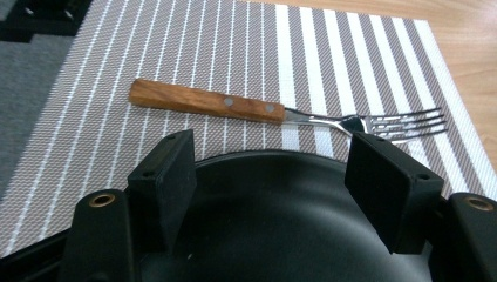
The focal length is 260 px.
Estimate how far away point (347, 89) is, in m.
0.195
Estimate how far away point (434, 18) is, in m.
0.252
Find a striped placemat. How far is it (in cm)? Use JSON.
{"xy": [88, 135], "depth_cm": 15.7}
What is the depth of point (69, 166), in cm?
14.7
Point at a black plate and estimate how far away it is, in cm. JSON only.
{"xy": [264, 223], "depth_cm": 13.5}
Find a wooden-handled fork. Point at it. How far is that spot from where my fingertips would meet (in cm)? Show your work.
Where the fingertips would meet: pixel (270, 158), depth ~ 11.4 cm
Wooden-handled fork: pixel (281, 112), depth ~ 17.0 cm
Forward = object depth - fingertip depth = 17.0 - 11.4 = 5.6 cm
Right of the fingertips ~ 1.3 cm
Down from the fingertips ~ -2.7 cm
Total distance = sqrt(forward**2 + right**2 + down**2) = sqrt(5.6**2 + 1.3**2 + (-2.7)**2) = 6.4 cm
